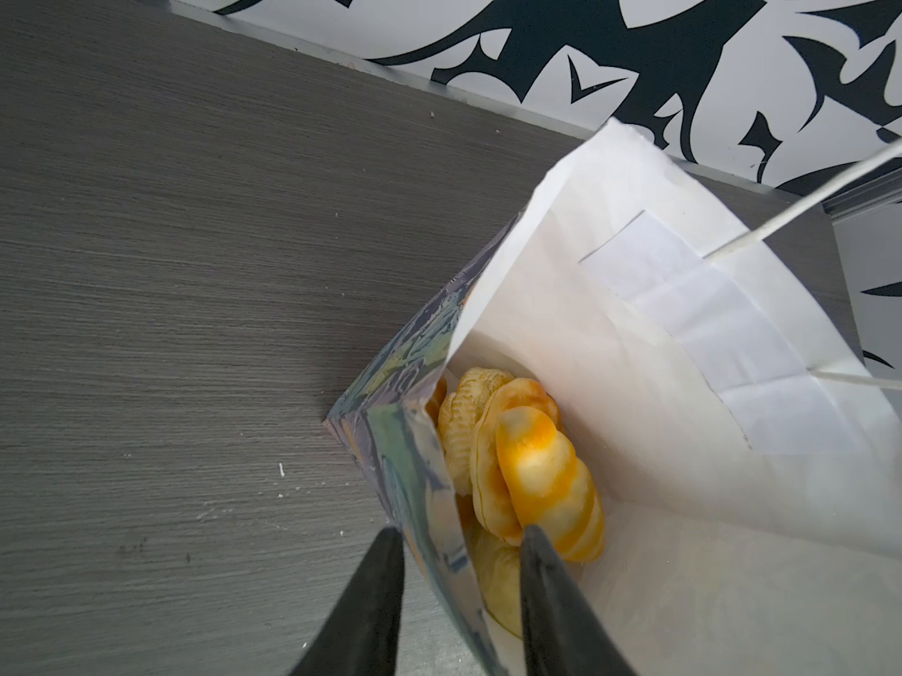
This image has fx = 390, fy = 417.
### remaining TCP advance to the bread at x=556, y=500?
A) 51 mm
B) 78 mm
B) 78 mm

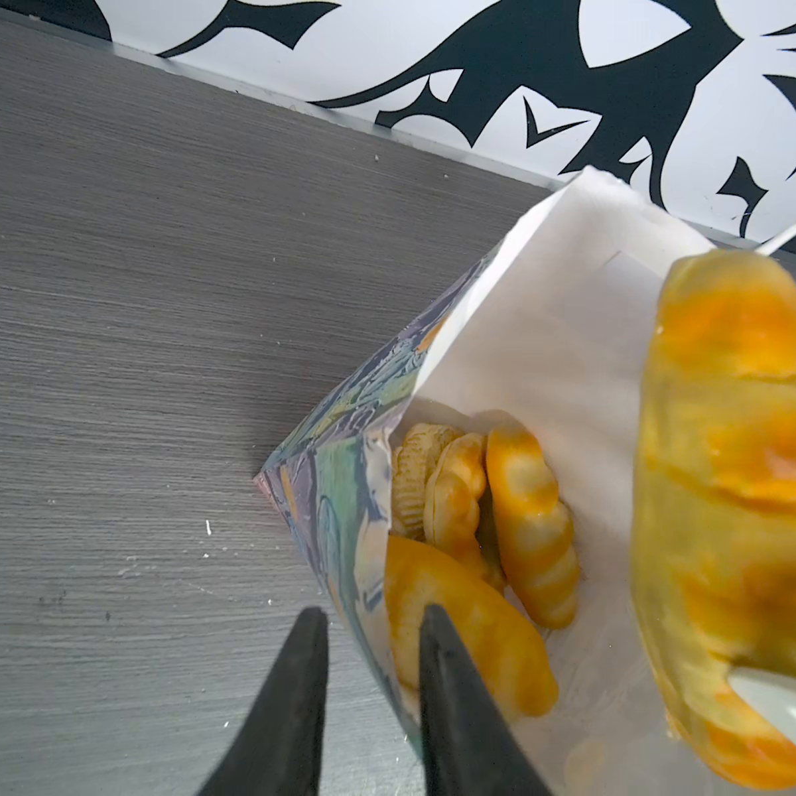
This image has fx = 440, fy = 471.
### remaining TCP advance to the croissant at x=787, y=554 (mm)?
10 mm

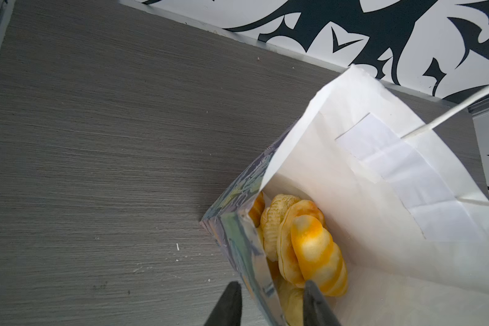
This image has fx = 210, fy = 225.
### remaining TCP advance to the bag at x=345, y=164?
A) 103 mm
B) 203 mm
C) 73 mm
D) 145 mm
A) 103 mm

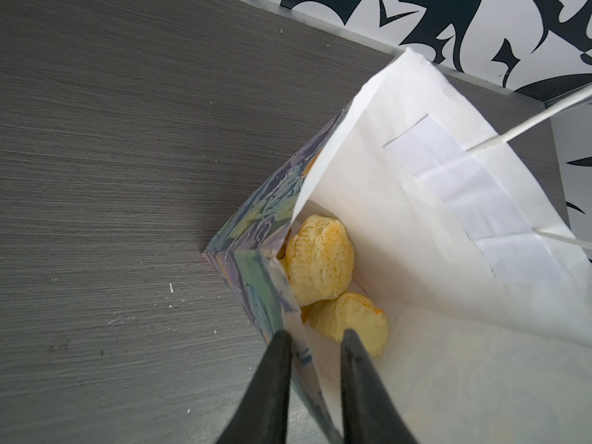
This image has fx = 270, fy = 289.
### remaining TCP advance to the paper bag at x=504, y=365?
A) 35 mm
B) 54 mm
B) 54 mm

